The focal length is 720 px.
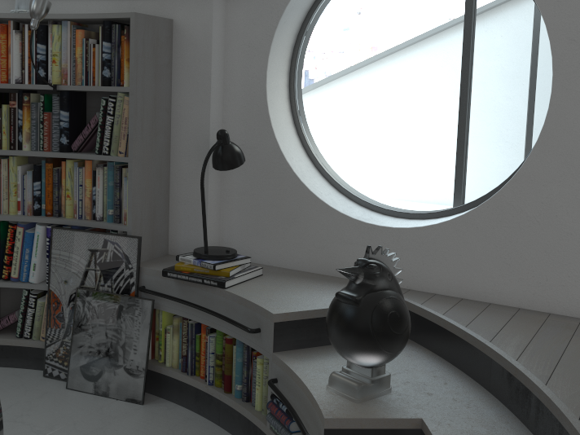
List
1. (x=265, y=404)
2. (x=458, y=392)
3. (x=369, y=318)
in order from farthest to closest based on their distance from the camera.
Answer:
(x=265, y=404) → (x=458, y=392) → (x=369, y=318)

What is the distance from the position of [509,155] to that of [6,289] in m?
37.4

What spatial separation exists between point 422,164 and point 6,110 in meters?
20.6

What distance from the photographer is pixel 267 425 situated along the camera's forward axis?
129 inches

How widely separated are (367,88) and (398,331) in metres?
21.8

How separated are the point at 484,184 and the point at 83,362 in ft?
124

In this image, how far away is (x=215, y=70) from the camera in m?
3.96

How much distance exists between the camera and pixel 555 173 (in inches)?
130

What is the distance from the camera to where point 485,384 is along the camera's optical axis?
9.57ft

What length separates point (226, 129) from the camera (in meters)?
4.09

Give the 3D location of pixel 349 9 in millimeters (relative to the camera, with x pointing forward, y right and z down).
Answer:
(34429, 2846, -10016)

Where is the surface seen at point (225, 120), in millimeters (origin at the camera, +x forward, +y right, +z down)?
(4087, -370, -556)

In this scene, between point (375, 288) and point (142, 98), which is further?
point (142, 98)

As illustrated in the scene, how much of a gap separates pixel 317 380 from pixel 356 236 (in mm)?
1059

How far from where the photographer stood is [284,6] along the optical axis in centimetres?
382

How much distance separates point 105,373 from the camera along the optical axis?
389 cm

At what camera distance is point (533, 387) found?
100 inches

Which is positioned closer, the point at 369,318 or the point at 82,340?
the point at 369,318

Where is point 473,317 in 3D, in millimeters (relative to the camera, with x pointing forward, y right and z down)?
(3262, 803, 435)

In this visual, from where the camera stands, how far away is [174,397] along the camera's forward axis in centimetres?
386

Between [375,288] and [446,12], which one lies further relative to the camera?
[446,12]

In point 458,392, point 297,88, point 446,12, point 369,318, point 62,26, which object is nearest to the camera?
point 369,318

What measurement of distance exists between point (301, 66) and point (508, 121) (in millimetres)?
20994
